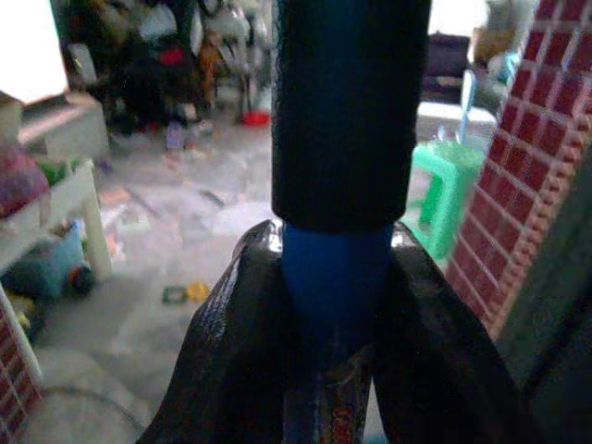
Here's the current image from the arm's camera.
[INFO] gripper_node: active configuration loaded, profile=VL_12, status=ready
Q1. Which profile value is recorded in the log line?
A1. The recorded profile value is VL_12.

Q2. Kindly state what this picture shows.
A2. The picture shows a black and blue cylindrical object close to the camera, with a cluttered, blurry space containing a green stool and red tiles behind it.

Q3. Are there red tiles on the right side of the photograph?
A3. Yes, there are.

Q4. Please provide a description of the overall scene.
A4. A black and blue cylindrical object stands upright in the foreground, in front of the dark fingers of a gripper. Behind it is a cluttered area with a pale floor on which various items are scattered. A green plastic stool and a surface covered in dark red tiles appear on the right.

Q5. Distance of pixel (x=17, y=247) from the lens?
A5. 33.4 inches.

